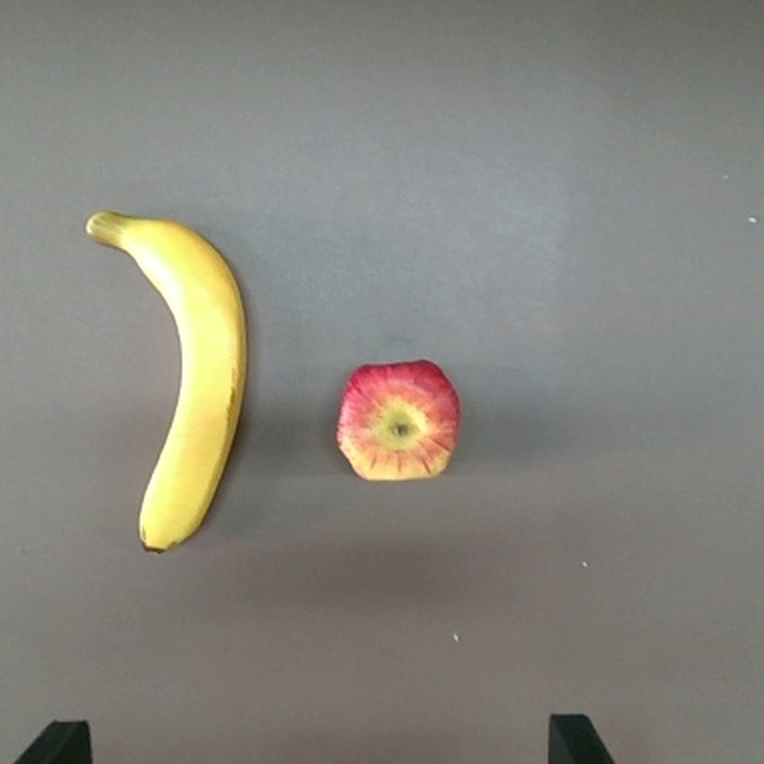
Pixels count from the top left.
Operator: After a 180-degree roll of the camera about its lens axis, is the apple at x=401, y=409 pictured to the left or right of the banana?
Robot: Left.
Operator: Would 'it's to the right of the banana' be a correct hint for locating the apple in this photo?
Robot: Yes.
